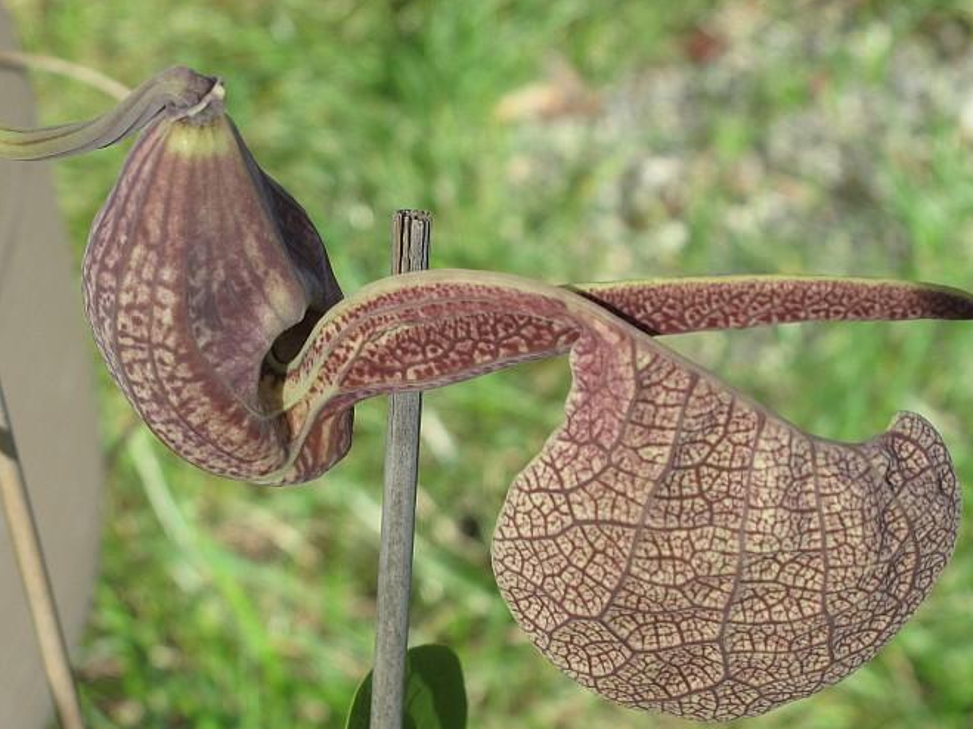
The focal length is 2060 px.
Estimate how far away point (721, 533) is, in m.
0.258
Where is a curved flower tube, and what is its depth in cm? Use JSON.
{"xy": [616, 487], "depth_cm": 25.7}
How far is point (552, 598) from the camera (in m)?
0.267
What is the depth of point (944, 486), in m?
0.268
